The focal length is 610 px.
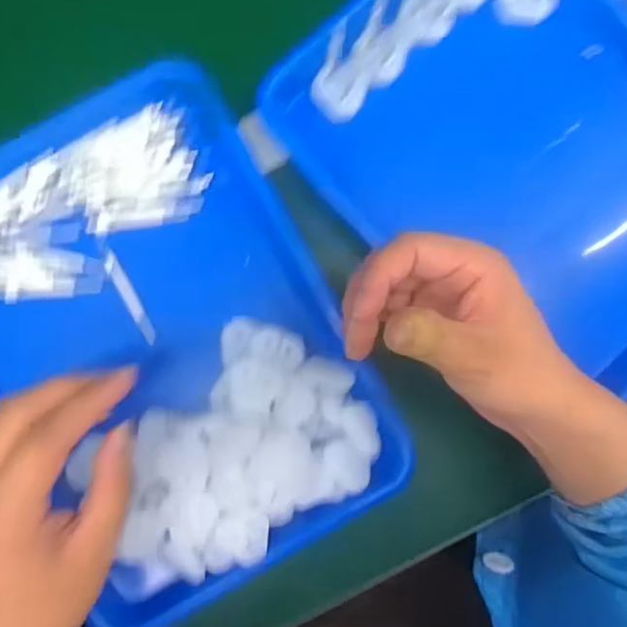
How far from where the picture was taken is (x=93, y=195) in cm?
42.4

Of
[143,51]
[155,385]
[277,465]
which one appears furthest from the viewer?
[143,51]

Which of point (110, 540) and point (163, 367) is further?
point (163, 367)

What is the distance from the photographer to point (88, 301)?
16.65 inches

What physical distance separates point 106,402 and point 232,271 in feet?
0.558

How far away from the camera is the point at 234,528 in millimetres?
390

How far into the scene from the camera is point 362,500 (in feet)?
1.355

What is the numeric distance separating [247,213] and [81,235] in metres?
0.117

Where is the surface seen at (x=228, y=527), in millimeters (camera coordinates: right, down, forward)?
(-56, 140, 389)

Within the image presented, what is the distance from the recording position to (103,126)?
427 mm

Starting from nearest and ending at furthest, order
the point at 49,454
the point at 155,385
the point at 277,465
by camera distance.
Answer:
the point at 49,454, the point at 277,465, the point at 155,385

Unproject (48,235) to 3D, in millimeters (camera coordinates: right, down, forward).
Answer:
(-184, -54, 419)

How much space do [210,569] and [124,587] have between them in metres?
0.058

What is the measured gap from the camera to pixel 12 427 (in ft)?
0.897

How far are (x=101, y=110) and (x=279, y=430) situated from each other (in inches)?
9.90

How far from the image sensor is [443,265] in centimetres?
31.0

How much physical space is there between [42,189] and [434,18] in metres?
0.295

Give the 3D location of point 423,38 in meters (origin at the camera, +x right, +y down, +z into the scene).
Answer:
(0.076, -0.192, 0.453)

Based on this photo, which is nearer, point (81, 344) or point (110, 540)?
point (110, 540)

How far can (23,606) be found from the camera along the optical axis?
27.7cm

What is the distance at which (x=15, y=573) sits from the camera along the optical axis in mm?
271

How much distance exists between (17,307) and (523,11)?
414mm
